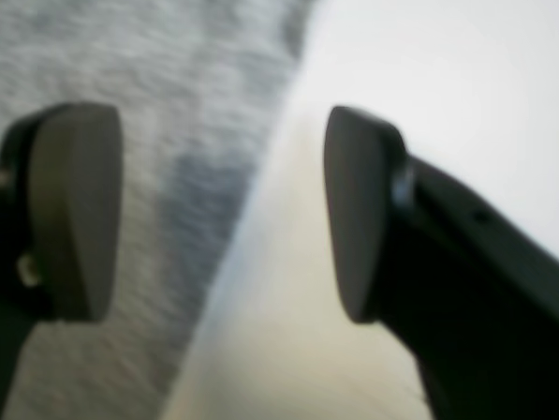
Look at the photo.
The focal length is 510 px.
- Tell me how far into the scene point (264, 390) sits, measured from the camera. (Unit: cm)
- 14.6 cm.
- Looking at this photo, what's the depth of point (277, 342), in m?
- 0.144 m.
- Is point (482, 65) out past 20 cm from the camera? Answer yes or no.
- No.
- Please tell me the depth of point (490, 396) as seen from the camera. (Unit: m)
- 0.072 m.
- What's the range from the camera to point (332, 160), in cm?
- 10.8 cm.
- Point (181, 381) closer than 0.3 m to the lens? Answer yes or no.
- Yes.
